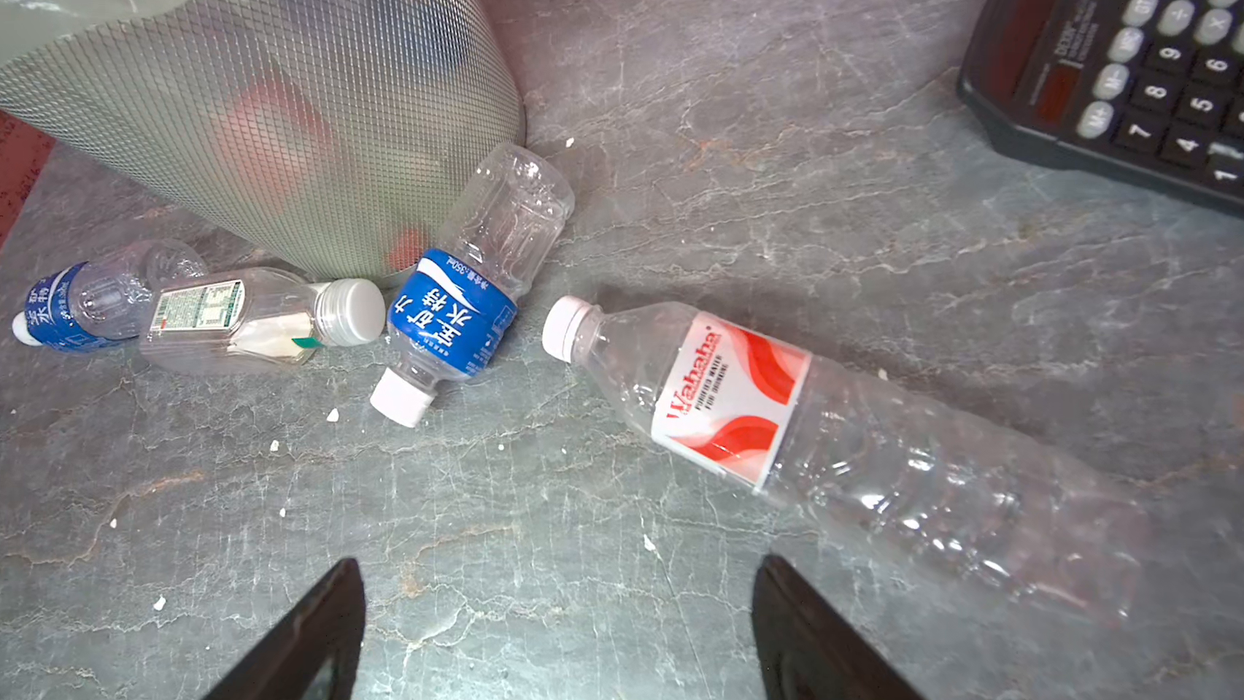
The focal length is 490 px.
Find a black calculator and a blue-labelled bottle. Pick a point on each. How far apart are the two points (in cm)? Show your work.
Black calculator: pixel (1111, 64), depth ≈ 23.3 cm
Blue-labelled bottle: pixel (454, 304), depth ≈ 26.2 cm
Offset across the image ≈ 33.5 cm
Depth offset = 26.2 - 23.3 = 2.9 cm
Distance = √(offset across the image² + depth offset²) = √(33.5² + 2.9²) = 33.6 cm
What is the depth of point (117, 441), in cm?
38.9
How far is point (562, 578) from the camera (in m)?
0.26
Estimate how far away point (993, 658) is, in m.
0.20
